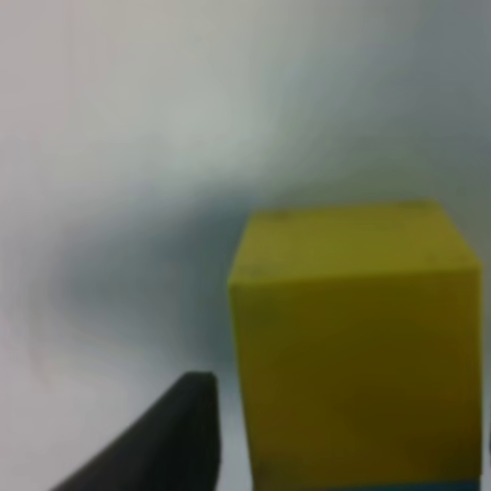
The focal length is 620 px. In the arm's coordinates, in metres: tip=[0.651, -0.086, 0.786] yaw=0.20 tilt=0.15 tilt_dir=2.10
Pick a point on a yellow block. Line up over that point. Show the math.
Yellow block: at (355, 327)
Spot straight below the gripper: (340, 401)
Error right in the image ≈ 0.002 m
Error up in the image ≈ 0.022 m
Image right, in the arm's axes = (cos(yaw), sin(yaw)) = (cos(0.20), sin(0.20)) = (0.980, 0.199)
Image up, in the arm's axes = (-sin(yaw), cos(yaw)) = (-0.199, 0.980)
Move = error right · image right + error up · image up = 0.002 · (0.980, 0.199) + 0.022 · (-0.199, 0.980) = (-0.002, 0.022) m
Target = tip + move = (0.651, -0.086) + (-0.002, 0.022) = (0.649, -0.064) m
Length of the move = √((-0.002)² + 0.022²) = 0.022 m
Lined up to begin with (within 0.02 m)? 0.022 ≥ 0.02, so no
